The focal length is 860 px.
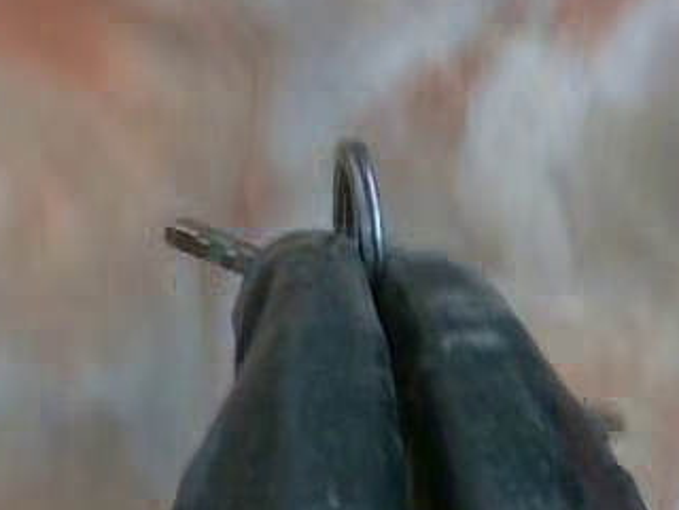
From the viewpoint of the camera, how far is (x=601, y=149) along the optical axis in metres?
0.251

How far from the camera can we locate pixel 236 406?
0.209 ft

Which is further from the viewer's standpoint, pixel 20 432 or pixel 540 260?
pixel 540 260

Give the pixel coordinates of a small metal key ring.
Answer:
(359, 196)

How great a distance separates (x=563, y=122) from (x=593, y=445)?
18.3 centimetres

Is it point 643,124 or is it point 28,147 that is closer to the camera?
point 28,147

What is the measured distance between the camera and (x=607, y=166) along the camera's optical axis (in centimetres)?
25.6

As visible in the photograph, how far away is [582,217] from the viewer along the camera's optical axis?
0.257 metres

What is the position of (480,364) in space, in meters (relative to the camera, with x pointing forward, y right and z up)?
(0.067, 0.011, -0.009)

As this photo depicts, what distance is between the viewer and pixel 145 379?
0.170 metres

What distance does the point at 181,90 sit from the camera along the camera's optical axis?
6.18 inches

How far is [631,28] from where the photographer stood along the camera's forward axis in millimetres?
240

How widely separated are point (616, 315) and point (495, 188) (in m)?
0.094

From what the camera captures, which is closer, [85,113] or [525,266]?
[85,113]

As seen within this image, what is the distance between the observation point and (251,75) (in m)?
0.166

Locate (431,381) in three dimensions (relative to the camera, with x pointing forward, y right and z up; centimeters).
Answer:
(6.7, 0.7, -1.0)

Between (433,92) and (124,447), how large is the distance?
105 millimetres

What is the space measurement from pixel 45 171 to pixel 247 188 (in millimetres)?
43
